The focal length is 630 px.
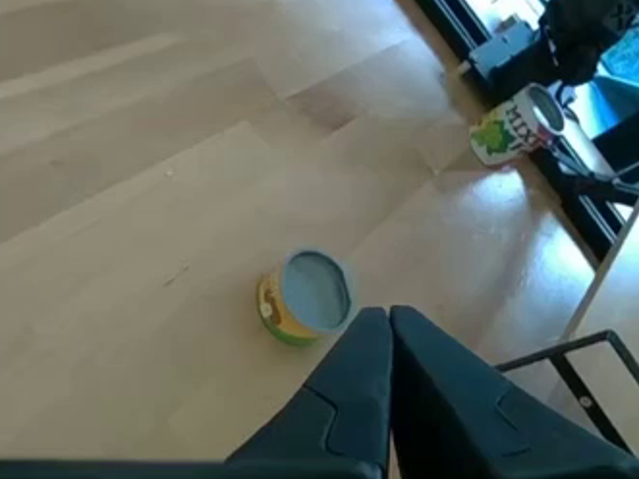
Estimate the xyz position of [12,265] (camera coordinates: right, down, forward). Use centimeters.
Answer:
(-17.9, 1.5, 36.4)

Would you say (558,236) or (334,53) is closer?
(334,53)

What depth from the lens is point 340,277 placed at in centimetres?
46.7

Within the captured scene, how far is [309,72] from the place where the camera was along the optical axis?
59.1cm

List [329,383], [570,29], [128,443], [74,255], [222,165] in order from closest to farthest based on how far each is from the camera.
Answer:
[329,383] → [128,443] → [74,255] → [222,165] → [570,29]

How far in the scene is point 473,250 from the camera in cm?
63.1

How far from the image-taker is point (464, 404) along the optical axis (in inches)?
2.75

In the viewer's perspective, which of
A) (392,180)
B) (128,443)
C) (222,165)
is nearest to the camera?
(128,443)

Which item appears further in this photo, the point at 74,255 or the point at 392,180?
the point at 392,180

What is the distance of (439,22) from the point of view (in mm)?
767

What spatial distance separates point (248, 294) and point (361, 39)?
344 mm

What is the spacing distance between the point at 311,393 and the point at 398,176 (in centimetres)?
54.3

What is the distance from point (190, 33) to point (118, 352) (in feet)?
0.911

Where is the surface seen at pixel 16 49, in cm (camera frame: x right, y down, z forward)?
(-20.5, -12.9, 41.9)

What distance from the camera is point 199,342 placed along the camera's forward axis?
41.4 centimetres

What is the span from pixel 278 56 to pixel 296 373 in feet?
0.962

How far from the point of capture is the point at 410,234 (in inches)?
22.93

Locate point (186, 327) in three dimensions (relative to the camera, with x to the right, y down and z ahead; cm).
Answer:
(-8.7, 5.8, 41.3)

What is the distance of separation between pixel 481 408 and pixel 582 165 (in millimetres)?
804

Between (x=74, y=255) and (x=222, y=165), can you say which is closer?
(x=74, y=255)

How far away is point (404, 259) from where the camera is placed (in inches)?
22.17

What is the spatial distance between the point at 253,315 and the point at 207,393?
0.220 ft

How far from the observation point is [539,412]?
0.225 feet
